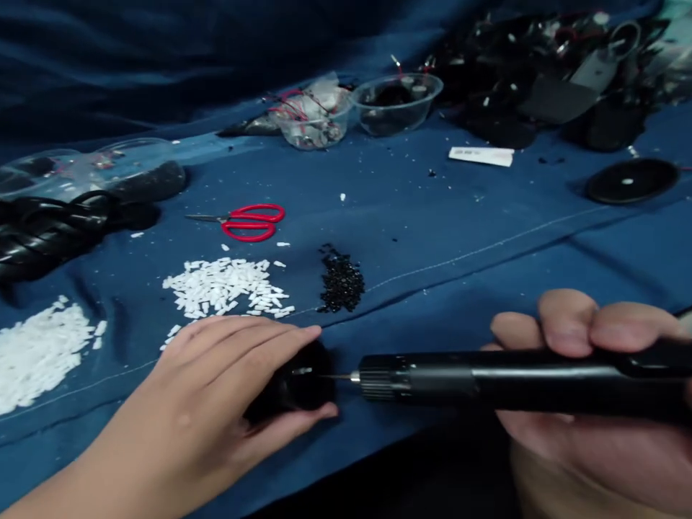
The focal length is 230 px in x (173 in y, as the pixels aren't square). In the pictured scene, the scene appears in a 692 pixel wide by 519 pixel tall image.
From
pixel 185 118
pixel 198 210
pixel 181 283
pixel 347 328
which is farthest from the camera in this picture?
pixel 185 118

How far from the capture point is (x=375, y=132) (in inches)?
15.58

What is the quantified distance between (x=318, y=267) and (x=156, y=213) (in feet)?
0.870

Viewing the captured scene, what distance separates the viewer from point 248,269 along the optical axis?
242mm

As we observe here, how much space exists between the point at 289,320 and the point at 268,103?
0.452 m

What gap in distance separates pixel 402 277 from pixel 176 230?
11.61 inches

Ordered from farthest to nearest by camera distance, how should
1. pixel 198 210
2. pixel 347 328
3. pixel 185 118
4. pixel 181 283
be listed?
pixel 185 118 > pixel 198 210 > pixel 181 283 > pixel 347 328

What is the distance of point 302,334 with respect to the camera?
0.153 metres

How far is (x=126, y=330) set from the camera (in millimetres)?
203

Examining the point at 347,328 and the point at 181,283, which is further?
the point at 181,283

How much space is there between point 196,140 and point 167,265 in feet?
1.235

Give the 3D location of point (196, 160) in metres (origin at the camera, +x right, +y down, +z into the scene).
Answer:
(-0.269, -0.237, 0.383)

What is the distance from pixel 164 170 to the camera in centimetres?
32.5

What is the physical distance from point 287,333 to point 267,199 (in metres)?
0.254

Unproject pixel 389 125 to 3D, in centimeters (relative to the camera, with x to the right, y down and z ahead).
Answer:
(7.3, -30.0, 38.4)

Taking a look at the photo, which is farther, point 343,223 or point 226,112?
point 226,112

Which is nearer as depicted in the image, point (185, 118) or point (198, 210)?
point (198, 210)

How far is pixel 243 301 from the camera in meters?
0.223

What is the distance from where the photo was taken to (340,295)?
8.73 inches

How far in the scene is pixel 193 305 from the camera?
0.220 m

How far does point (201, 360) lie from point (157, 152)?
52.5 centimetres

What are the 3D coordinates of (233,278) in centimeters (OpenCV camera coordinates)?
(-12.1, 2.7, 23.4)

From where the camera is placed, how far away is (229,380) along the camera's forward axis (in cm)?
12.1
